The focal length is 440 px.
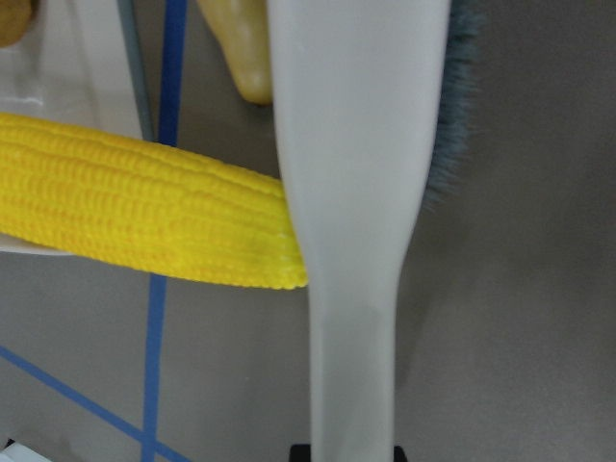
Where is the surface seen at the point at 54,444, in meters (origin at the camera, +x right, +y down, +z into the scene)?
(-0.183, 0.154, 0.318)

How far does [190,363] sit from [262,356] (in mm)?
46

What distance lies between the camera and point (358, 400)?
0.422 ft

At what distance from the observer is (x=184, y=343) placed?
228 millimetres

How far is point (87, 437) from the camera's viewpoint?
29.6 cm

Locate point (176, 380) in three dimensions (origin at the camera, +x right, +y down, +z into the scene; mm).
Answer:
(-71, 81, 239)

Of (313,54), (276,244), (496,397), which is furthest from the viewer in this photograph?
(496,397)

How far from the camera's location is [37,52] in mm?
207

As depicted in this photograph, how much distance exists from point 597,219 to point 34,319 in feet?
0.995

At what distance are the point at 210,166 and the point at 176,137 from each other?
0.175 ft

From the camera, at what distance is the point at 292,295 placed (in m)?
0.191

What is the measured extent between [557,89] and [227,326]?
163 millimetres

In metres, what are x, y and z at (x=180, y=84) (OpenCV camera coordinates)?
(-0.052, -0.059, 0.181)

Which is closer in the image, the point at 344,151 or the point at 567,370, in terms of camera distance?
the point at 344,151

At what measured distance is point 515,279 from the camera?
0.494 feet

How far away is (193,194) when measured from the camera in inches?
5.61

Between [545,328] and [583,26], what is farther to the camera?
[545,328]

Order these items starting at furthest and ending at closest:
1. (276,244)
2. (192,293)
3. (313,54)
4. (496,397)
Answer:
(192,293), (496,397), (276,244), (313,54)

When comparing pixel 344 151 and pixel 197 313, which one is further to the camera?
pixel 197 313

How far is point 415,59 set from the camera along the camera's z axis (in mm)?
106

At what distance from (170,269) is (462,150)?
0.104m

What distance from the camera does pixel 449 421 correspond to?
17.8 cm

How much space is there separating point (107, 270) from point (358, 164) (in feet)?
0.575
